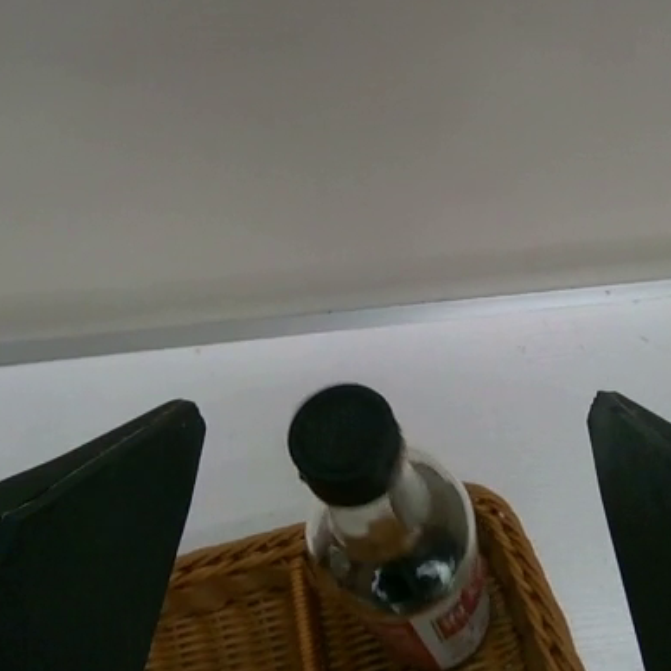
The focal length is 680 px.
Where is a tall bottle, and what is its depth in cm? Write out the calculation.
Pixel: (391, 538)
Edge pixels: (329, 582), (448, 474)
Apparent size = √((448 - 329)² + (582 - 474)²) = 161 px
Actual size ≈ 5.9 cm
Distance from the camera = focal length · actual size / apparent size = 680 · 5.9 / 161 = 24.9 cm
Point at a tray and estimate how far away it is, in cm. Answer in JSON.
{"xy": [258, 654], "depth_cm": 39.0}
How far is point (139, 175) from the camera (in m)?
0.44
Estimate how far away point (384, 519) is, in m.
0.22
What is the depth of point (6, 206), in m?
0.45
